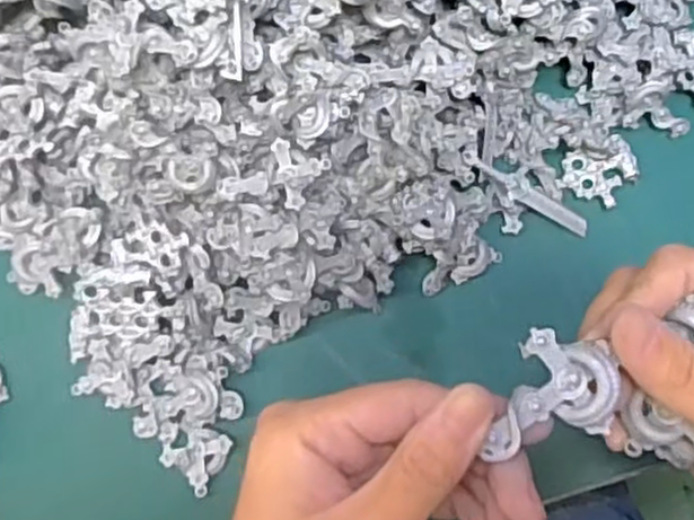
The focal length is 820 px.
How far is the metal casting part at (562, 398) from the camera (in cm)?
23.4
